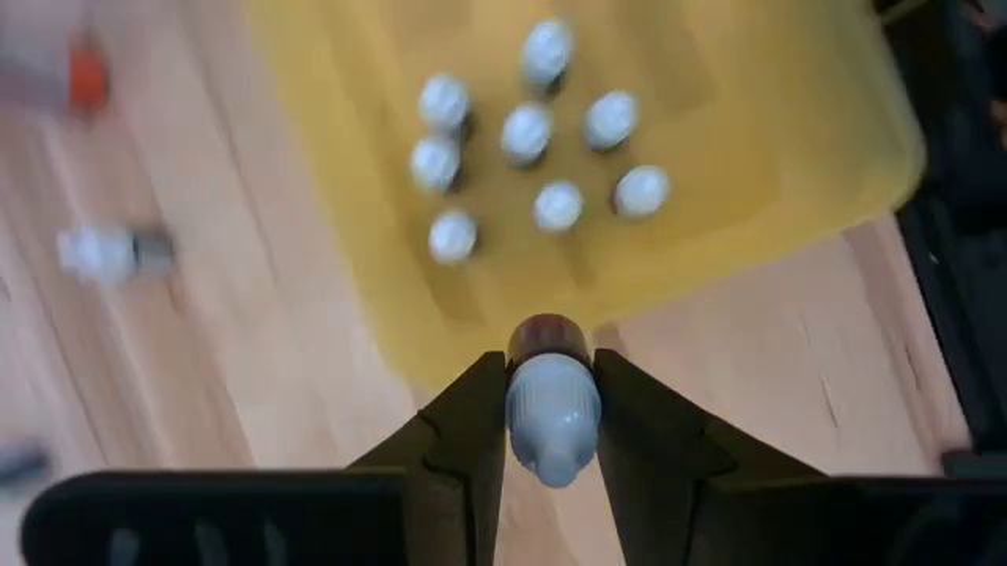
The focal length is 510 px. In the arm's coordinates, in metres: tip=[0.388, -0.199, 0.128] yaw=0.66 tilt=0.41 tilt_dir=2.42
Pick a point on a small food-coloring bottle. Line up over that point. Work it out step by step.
Small food-coloring bottle: at (551, 412)
Where the gripper would land: (554, 376)
Gap right in the image ≈ -0.001 m
Gap up in the image ≈ -0.003 m
Image right, in the arm's axes = (cos(yaw), sin(yaw)) = (cos(0.66), sin(0.66)) = (0.790, 0.613)
Image up, in the arm's axes = (-sin(yaw), cos(yaw)) = (-0.613, 0.790)
Move = gap right × image right + gap up × image up = -0.001 × (0.790, 0.613) + (-0.003) × (-0.613, 0.790) = (0.001, -0.003) m
New position = tip + move = (0.388, -0.199) + (0.001, -0.003) = (0.389, -0.202) m
Distance to move = √(0.001² + (-0.003)²) = 0.003 m
Lined up before the move (within 0.02 m)? 0.003 < 0.02, so yes
